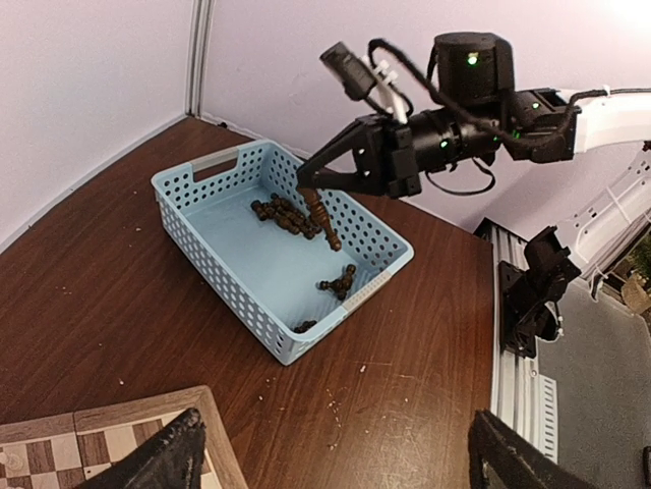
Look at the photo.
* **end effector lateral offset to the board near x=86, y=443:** Left: 227mm
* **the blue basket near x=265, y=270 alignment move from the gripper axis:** Left: 95mm, down: 116mm
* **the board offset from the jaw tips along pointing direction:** 67mm
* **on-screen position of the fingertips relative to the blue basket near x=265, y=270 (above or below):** Below
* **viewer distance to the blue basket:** 446mm
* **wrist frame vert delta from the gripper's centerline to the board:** Down: 161mm
